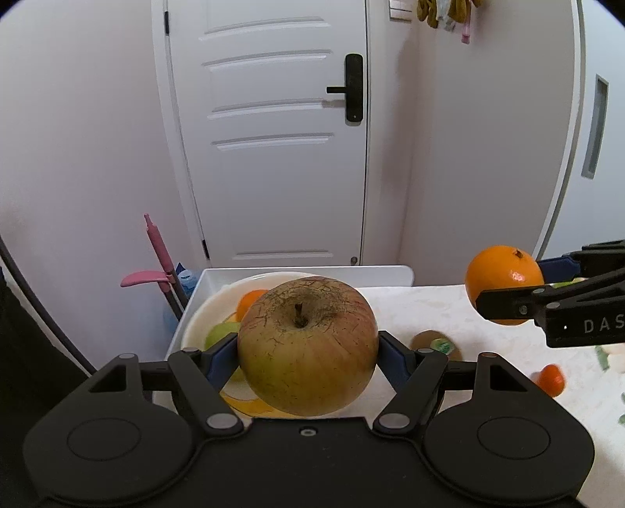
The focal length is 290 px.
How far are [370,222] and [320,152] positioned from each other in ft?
1.318

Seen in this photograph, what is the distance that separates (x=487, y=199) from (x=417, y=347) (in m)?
0.511

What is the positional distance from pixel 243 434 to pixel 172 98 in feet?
4.172

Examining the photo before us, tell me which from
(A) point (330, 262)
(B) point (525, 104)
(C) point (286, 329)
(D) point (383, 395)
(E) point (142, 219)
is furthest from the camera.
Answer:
(A) point (330, 262)

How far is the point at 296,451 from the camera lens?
5.2 centimetres

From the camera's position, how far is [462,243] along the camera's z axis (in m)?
0.747

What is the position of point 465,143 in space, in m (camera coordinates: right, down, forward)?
(0.423, -0.343, 0.651)

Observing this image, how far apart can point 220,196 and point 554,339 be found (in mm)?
1294

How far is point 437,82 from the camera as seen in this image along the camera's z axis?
73.2 cm

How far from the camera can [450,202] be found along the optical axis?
0.801 m

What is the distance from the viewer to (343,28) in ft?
2.605

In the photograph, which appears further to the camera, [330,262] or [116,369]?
[330,262]

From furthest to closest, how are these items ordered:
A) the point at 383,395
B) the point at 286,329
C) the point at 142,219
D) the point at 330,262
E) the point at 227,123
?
the point at 330,262 > the point at 227,123 > the point at 142,219 > the point at 383,395 > the point at 286,329

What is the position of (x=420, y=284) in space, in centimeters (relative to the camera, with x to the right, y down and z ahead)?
(45.0, 5.5, 111.7)

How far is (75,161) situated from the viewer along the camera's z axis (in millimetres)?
544

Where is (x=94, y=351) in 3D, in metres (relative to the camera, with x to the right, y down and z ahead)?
(-0.607, 0.228, 0.635)

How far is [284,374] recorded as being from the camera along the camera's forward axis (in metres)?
0.112

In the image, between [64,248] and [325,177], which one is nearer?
[64,248]

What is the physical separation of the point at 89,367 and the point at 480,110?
99.8cm

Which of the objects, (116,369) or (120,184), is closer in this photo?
(116,369)

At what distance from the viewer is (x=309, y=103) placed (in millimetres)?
989

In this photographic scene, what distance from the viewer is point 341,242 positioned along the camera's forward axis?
138.1 cm

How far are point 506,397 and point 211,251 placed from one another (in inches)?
57.71
